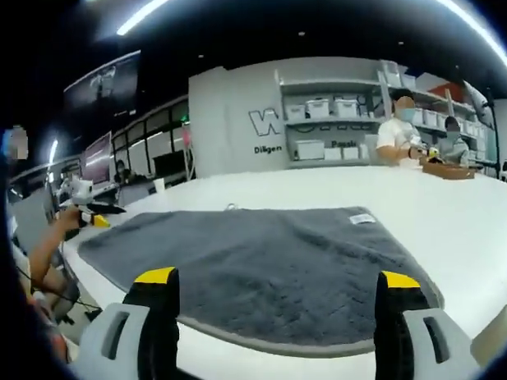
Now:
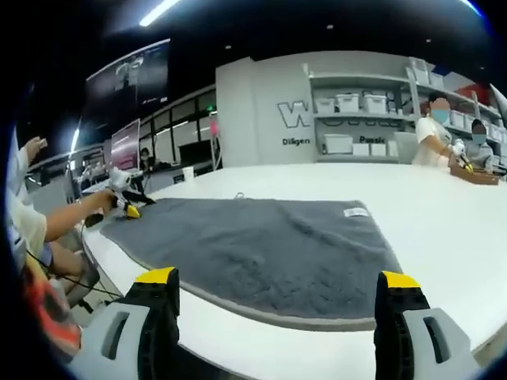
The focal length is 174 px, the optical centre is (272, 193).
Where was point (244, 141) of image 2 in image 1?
[216, 151]
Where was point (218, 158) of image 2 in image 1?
[192, 169]
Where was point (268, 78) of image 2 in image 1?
[239, 87]
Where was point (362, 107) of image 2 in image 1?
[333, 111]
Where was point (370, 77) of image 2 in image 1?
[340, 82]
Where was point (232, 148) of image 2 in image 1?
[205, 158]
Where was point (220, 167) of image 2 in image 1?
[194, 177]
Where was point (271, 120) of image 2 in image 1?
[243, 129]
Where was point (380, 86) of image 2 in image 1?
[351, 90]
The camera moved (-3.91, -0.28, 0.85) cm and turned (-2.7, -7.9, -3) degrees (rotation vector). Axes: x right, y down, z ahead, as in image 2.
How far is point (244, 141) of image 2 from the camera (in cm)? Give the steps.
In image 1: (216, 151)
Lens distortion: small
With the camera's turn undone = (216, 151) rotated by (2.7, 7.9, 3) degrees = (243, 142)
Parallax in x = 243 − 244 = -1 px, too small to triangulate
Depth ≈ 289.1 cm
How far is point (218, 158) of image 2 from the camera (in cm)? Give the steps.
In image 1: (192, 169)
Lens distortion: too large to triangulate
Depth ≈ 297.0 cm
